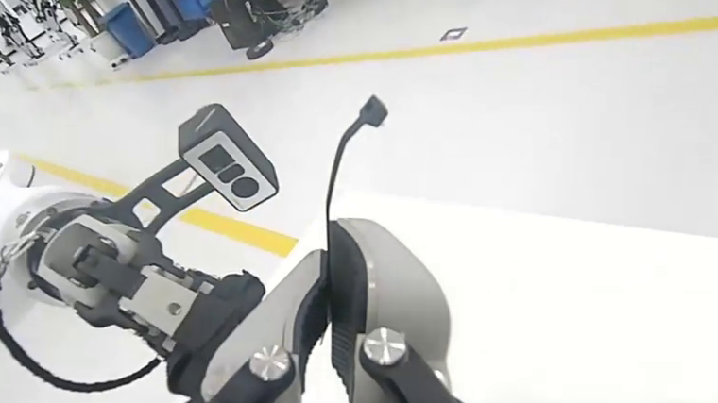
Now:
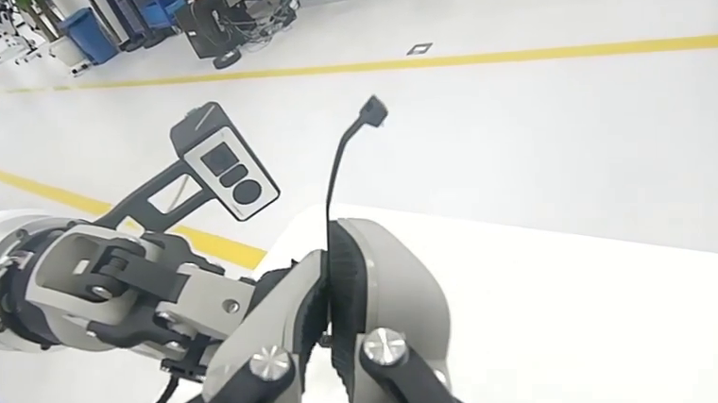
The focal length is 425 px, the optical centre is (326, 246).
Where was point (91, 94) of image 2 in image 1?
[130, 87]
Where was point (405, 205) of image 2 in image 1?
[436, 193]
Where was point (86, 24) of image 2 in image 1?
[124, 18]
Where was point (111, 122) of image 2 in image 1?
[149, 114]
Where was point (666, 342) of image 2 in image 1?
[681, 326]
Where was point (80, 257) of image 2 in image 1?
moved
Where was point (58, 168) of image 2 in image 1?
[101, 159]
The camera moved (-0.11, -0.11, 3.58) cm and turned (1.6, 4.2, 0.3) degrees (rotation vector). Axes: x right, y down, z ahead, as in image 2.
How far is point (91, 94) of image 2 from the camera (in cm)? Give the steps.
Match in image 1: (130, 87)
Lens distortion: small
Corrected for the turn = (130, 87) rotated by (-1.6, -4.2, -0.3) degrees = (92, 96)
Parallax in y = 96 - 94 = 2 px, too small to triangulate
Estimated depth ≈ 430.2 cm
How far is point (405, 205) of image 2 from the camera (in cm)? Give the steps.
Match in image 1: (436, 193)
Lens distortion: small
Corrected for the turn = (436, 193) rotated by (-1.6, -4.2, -0.3) degrees = (403, 205)
Parallax in x = 403 - 405 = -2 px, too small to triangulate
Estimated depth ≈ 163.5 cm
